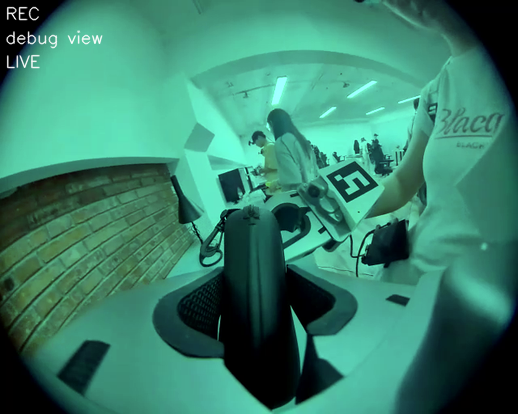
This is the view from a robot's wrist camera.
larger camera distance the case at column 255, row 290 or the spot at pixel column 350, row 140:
the spot at pixel column 350, row 140
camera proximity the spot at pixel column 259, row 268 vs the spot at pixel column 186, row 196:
the spot at pixel column 259, row 268
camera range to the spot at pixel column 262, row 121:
3.8m
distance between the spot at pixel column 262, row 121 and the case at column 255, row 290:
4.8m
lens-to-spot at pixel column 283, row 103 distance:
3.0m
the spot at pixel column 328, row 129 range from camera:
3.7m
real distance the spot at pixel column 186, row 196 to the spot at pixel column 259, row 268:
0.6m
